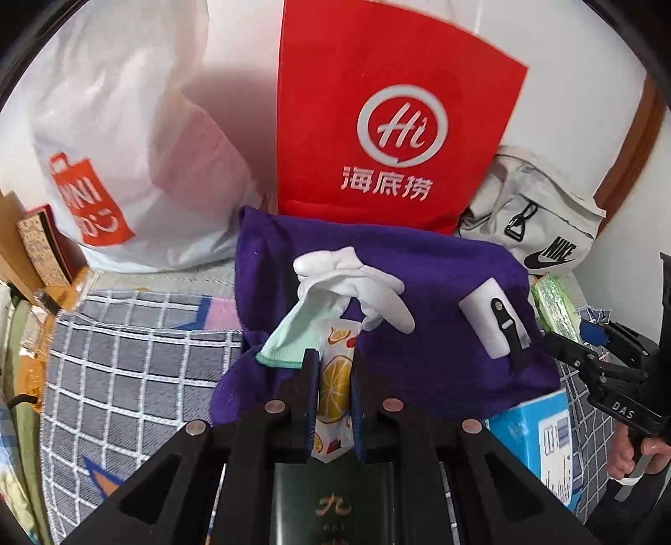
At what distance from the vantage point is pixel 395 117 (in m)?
0.183

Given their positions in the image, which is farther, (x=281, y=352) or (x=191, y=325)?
(x=191, y=325)

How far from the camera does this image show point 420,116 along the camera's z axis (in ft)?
0.596

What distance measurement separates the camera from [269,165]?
0.261 meters

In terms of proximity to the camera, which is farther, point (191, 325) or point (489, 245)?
point (489, 245)

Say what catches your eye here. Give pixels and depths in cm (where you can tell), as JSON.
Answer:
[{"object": "white case", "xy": [491, 319], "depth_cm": 23.7}, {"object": "white glove", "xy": [357, 285], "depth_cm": 20.3}, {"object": "dark box", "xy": [334, 503], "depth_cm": 11.4}, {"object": "wet-wipe sachet", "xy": [334, 377], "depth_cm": 10.7}, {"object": "white plastic bag", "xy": [118, 147]}, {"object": "grey checked bedspread", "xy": [126, 356], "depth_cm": 19.1}]

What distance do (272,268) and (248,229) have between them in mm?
46

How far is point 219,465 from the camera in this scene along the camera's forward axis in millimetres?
62

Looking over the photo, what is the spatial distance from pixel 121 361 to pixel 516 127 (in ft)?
2.015

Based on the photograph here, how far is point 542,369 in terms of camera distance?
0.212 m

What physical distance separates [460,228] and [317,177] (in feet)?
0.799

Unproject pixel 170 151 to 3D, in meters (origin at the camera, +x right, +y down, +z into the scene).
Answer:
(-0.113, -0.098, 0.135)

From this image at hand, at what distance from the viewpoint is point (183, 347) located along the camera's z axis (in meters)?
0.211

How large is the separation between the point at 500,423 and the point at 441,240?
22.3 cm

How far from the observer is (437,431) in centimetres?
6.8

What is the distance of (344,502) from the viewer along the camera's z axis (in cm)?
11.5

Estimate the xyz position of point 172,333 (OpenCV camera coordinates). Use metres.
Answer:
(-0.155, 0.041, 0.215)

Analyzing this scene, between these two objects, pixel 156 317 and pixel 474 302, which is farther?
pixel 474 302
